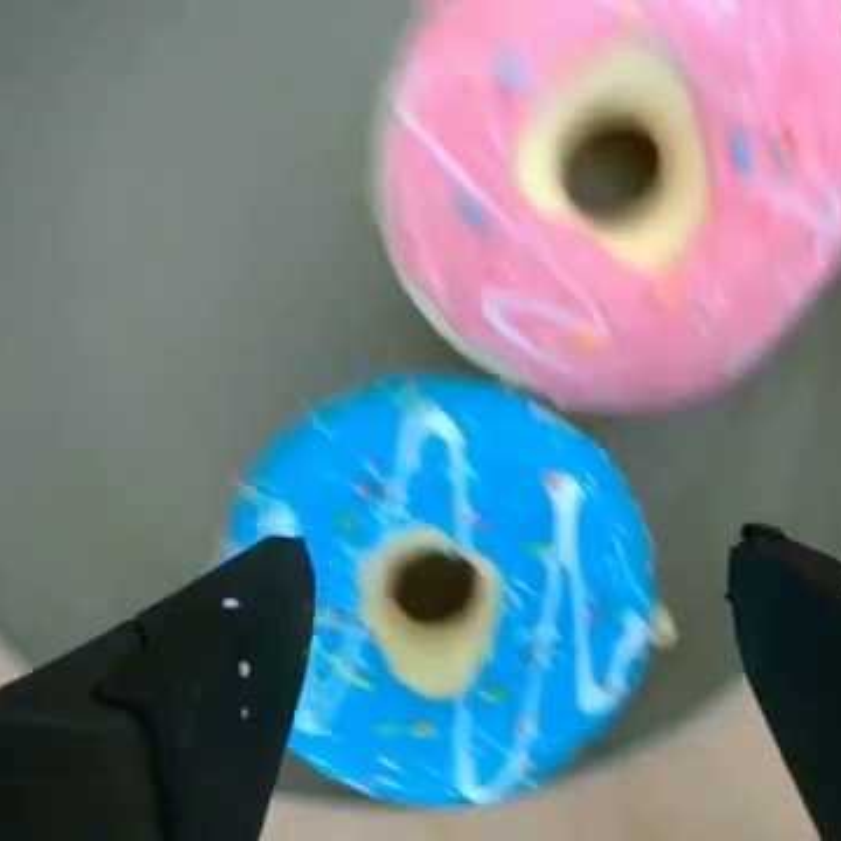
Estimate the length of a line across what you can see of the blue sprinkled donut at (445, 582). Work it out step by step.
Physical size ≈ 9.4 cm
Edges: (391, 382), (517, 793)
Apparent size = √((517 − 391)² + (793 − 382)²) = 430 px
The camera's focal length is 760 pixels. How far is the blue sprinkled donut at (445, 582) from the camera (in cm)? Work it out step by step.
Distance = focal length × physical size / apparent size = 760 × 9.4 / 430 = 16.6 cm
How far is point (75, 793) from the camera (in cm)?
4.9
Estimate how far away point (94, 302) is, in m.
0.161
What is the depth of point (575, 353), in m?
0.140
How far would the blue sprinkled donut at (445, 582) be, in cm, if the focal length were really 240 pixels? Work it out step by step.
Distance = focal length × physical size / apparent size = 240 × 9.4 / 430 = 5.2 cm
